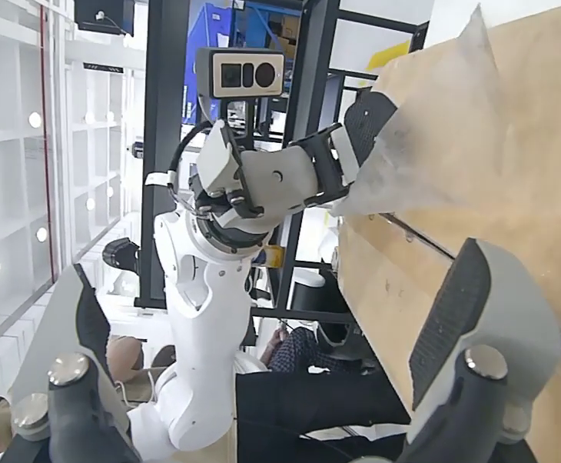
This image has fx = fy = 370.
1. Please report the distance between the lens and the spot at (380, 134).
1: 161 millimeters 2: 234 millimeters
2
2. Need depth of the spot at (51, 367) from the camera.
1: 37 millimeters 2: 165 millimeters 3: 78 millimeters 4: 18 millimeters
3
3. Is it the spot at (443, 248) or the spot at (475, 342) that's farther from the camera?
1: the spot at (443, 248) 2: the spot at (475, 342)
1
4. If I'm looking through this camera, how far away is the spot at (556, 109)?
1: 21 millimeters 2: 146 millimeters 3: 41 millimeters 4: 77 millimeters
2
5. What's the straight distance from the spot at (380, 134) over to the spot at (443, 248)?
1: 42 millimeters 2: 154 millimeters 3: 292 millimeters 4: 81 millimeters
4
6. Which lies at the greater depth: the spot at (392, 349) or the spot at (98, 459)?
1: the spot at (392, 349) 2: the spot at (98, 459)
1
